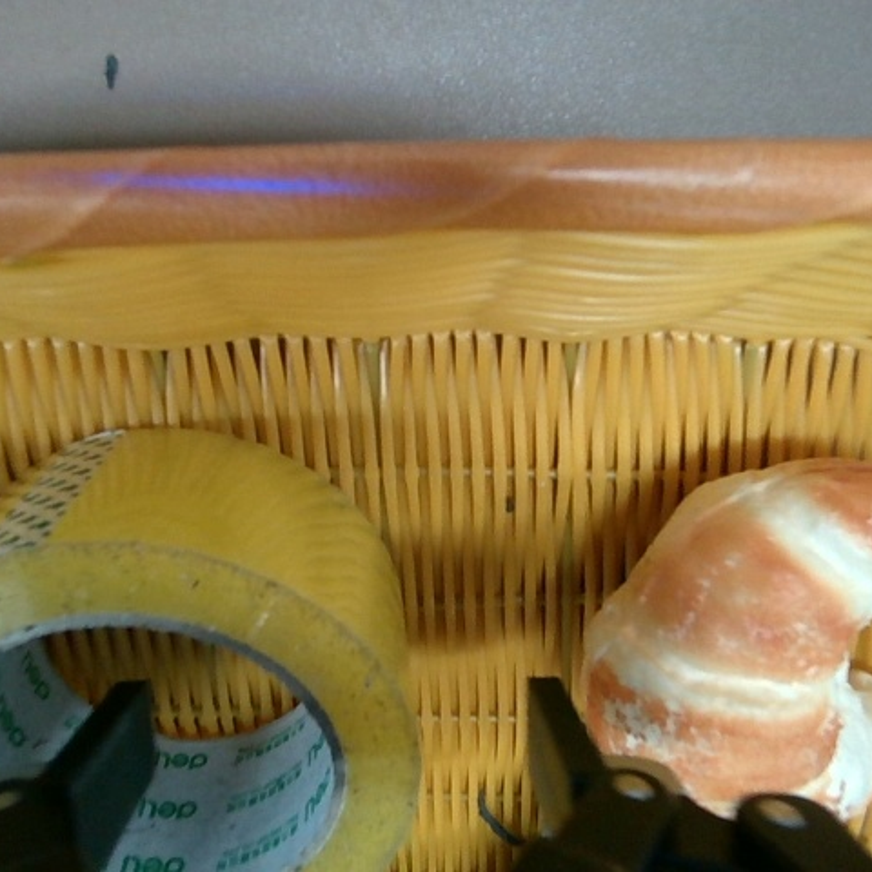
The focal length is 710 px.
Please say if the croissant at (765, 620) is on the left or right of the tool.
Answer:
right
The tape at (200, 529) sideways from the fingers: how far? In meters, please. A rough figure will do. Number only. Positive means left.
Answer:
0.02
